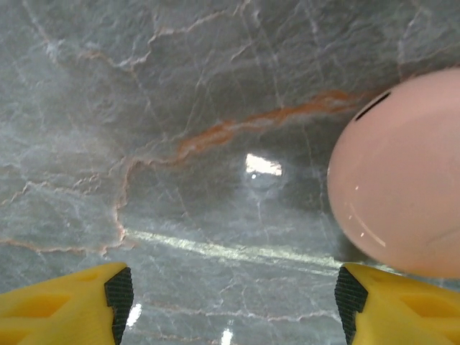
Prompt: How far do I need to slide sideways to line up with the round pale pink charging case at pixel column 399, row 172?
[a] right: 3 centimetres
[b] left: 3 centimetres
Response: [a] right: 3 centimetres

Prompt: Say whether I should move up or down, in my camera's view, to point at the round pale pink charging case at pixel column 399, row 172.
[a] down
[b] up
Response: [b] up

